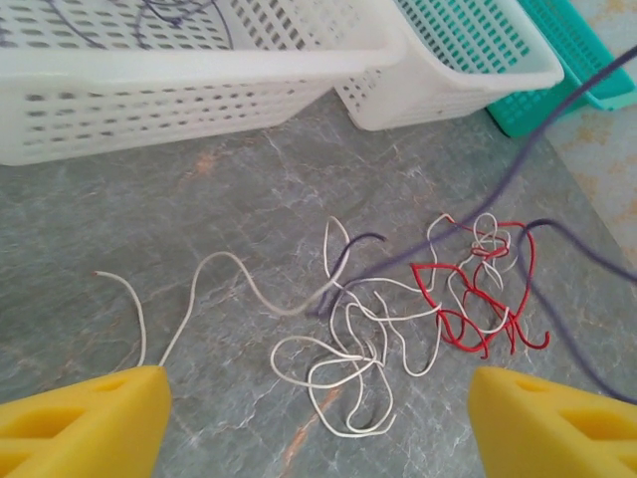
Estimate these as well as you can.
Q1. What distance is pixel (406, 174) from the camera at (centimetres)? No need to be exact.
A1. 37 cm

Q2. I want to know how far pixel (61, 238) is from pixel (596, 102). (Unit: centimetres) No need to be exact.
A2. 51 cm

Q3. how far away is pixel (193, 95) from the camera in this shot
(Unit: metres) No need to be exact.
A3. 0.19 m

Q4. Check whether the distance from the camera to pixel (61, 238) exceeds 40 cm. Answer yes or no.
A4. no

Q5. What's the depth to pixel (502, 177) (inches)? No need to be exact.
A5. 18 in

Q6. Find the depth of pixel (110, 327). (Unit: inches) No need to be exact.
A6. 7 in

